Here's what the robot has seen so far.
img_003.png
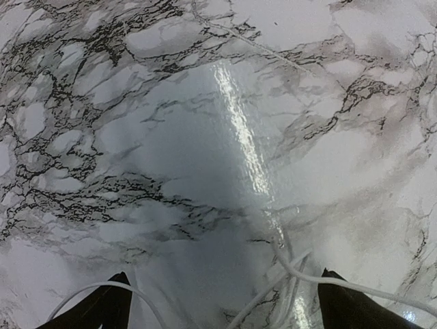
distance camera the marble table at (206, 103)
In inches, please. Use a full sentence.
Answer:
The photo places the marble table at (206, 103) at a depth of 4.0 inches.
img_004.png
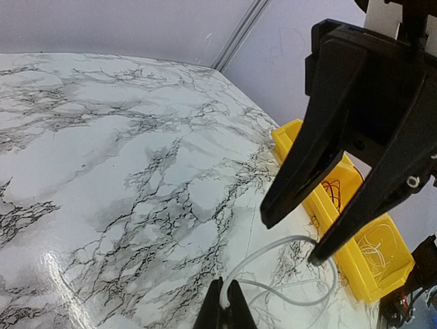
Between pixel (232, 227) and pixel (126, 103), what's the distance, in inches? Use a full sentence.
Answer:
Pixel (232, 227) and pixel (126, 103) are 9.2 inches apart.
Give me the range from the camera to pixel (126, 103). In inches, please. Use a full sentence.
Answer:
Relative to the camera, pixel (126, 103) sits at a depth of 12.4 inches.
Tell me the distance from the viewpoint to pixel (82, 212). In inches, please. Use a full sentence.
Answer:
The camera is separated from pixel (82, 212) by 6.9 inches.
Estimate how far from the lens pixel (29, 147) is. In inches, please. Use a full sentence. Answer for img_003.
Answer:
The camera is separated from pixel (29, 147) by 4.1 inches.
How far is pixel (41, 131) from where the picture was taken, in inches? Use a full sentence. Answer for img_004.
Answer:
The depth of pixel (41, 131) is 7.8 inches.
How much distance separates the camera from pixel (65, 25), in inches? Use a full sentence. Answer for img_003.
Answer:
The distance from the camera to pixel (65, 25) is 4.0 inches.
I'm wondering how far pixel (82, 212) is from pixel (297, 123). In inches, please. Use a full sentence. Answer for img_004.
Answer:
Pixel (82, 212) lies at a distance from pixel (297, 123) of about 16.2 inches.
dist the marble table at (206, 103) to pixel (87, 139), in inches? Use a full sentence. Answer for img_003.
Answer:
The straight-line distance between the marble table at (206, 103) and pixel (87, 139) is 2.5 inches.
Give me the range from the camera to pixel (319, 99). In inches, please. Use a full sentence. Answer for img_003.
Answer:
The depth of pixel (319, 99) is 4.0 inches.
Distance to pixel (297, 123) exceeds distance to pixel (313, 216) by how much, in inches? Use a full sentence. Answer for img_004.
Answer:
The distance from the camera to pixel (297, 123) minus the distance to pixel (313, 216) comes out to 3.1 inches.
